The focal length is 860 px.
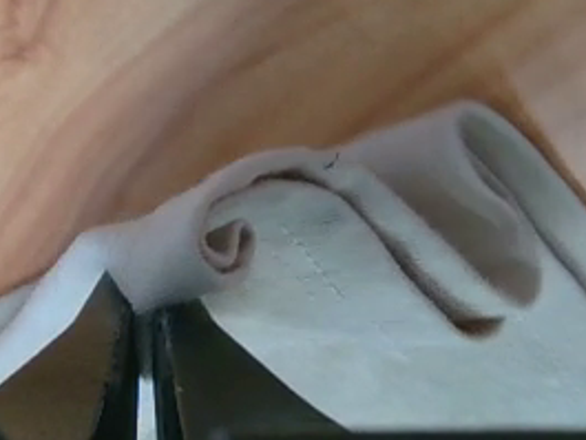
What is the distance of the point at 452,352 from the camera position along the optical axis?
0.183 metres

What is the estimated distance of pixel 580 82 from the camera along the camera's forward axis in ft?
0.473

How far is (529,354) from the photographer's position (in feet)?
0.585

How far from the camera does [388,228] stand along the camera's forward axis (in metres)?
0.159

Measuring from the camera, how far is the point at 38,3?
180 mm

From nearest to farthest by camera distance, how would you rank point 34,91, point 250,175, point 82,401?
point 82,401, point 250,175, point 34,91

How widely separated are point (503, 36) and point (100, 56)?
85 mm

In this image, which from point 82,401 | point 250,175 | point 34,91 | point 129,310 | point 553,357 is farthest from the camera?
point 34,91

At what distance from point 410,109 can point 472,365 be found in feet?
0.189

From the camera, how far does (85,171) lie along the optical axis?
20.7 centimetres

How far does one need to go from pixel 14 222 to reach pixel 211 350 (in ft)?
0.485

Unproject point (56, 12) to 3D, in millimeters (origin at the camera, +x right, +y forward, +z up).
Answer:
(-51, 180, 45)

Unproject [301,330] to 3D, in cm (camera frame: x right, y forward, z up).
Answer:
(0.1, 18.3, -2.3)

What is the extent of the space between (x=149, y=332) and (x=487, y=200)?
0.074m

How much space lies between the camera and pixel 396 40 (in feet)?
0.500

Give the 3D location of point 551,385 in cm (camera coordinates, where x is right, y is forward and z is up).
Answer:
(5.0, 18.1, -3.2)

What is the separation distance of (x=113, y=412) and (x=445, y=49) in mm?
93

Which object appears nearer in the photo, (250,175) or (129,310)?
(129,310)

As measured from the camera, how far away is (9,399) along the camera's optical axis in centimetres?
8.3

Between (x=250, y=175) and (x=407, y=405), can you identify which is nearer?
(x=250, y=175)

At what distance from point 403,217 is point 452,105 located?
21 mm

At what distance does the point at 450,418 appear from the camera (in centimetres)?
19.7

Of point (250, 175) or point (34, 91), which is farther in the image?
point (34, 91)
